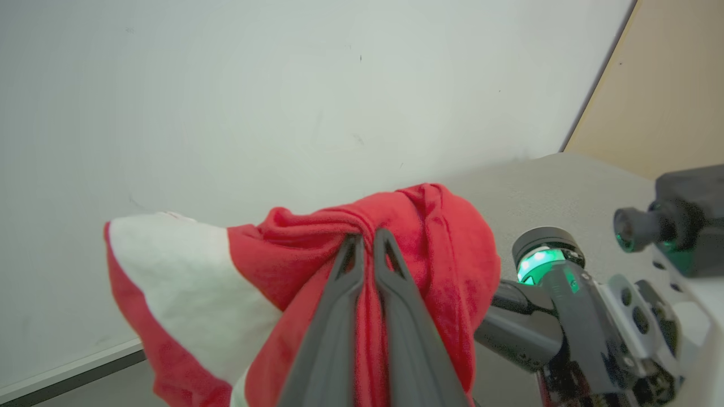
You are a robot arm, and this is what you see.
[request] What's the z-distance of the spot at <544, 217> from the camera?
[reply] ~63.1cm
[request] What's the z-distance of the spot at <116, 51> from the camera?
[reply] ~32.5cm
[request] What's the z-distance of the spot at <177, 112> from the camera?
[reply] ~39.7cm
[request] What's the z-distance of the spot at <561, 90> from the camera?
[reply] ~110.9cm
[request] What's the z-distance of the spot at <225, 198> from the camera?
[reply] ~50.5cm
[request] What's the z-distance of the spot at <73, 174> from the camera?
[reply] ~35.6cm
